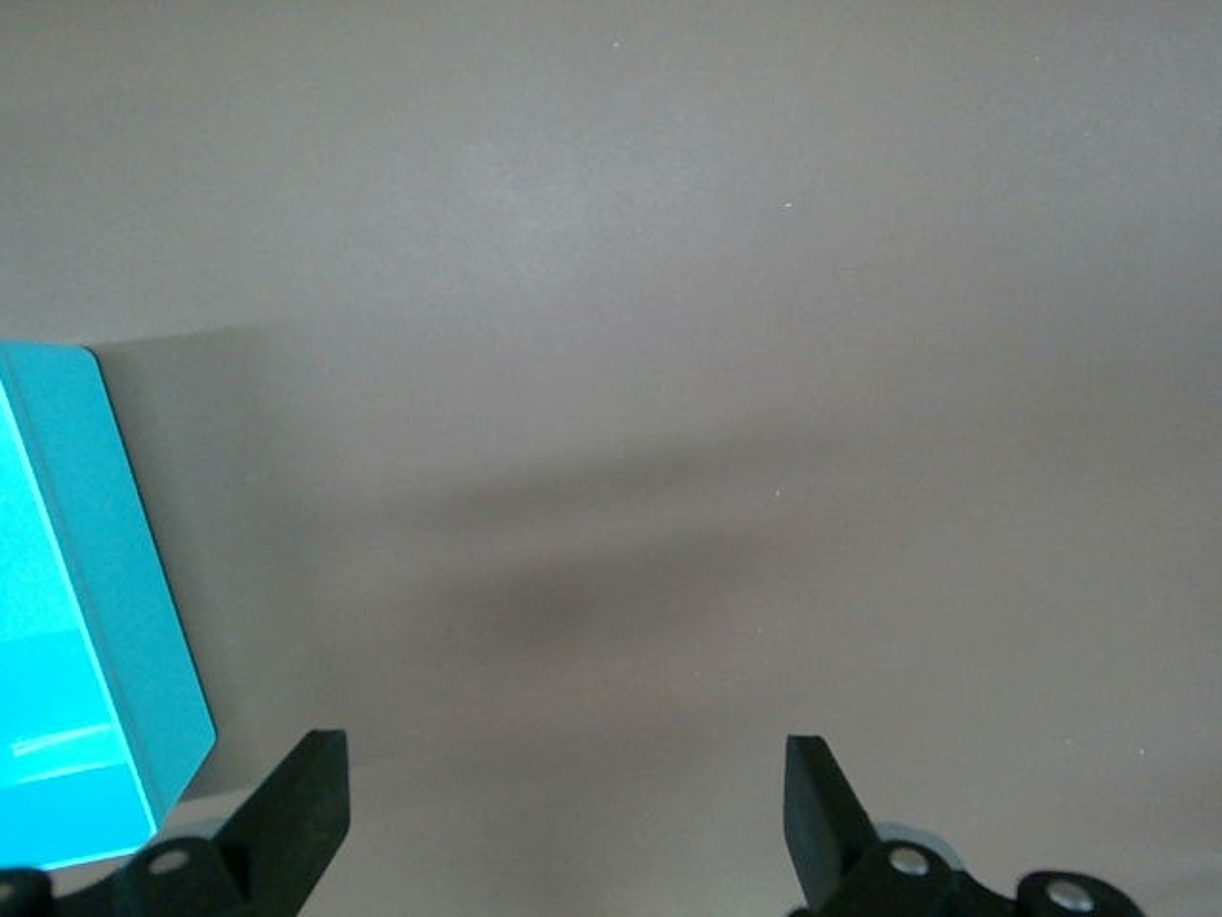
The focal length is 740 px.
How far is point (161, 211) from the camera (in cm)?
47.6
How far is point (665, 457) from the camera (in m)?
0.529
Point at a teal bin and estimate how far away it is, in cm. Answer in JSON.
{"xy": [125, 726], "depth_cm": 44.1}
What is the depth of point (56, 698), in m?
0.536
